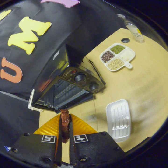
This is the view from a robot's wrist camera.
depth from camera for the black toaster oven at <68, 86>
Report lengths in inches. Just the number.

16.2

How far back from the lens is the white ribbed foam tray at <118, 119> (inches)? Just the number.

8.1

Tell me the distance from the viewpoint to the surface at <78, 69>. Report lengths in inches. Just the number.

7.6

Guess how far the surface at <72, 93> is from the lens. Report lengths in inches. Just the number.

14.6

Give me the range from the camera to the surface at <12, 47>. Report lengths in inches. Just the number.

12.9

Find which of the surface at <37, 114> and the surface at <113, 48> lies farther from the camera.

surface at <37, 114>

